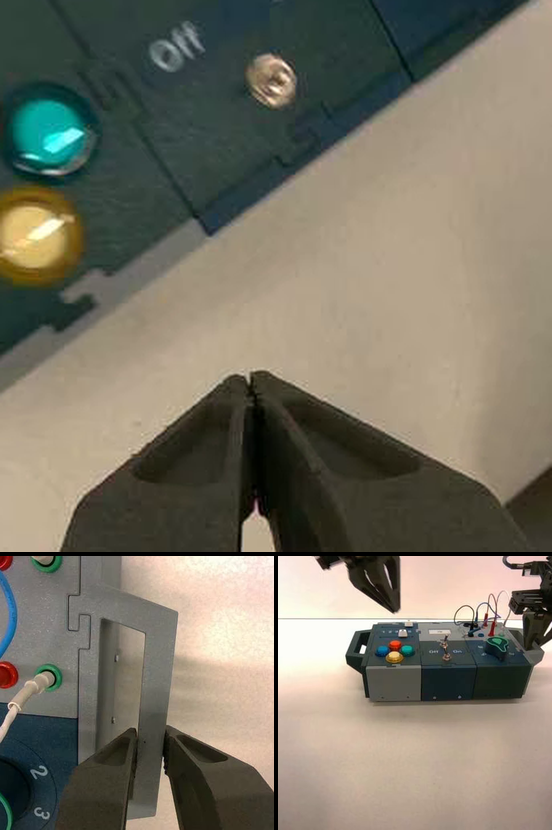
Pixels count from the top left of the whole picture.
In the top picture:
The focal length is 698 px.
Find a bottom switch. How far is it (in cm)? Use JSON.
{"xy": [270, 80], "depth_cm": 24.6}
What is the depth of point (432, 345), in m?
0.38
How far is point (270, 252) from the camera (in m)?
0.35
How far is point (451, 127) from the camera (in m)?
0.37
